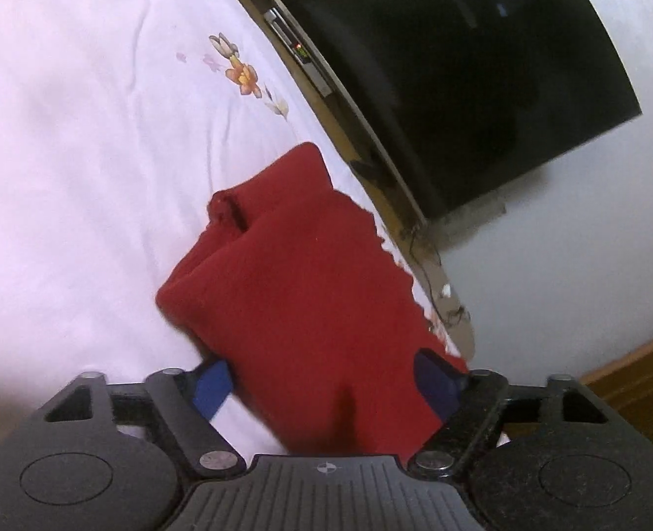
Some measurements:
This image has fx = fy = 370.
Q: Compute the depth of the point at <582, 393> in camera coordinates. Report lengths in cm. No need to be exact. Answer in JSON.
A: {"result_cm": 7}
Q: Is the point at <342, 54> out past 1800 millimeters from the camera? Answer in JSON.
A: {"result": false}
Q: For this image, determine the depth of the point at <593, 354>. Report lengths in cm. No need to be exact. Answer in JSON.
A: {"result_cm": 124}
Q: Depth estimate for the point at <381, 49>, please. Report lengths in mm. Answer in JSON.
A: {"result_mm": 734}
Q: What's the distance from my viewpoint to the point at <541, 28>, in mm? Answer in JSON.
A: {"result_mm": 614}
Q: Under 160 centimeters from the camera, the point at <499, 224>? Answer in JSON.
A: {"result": true}
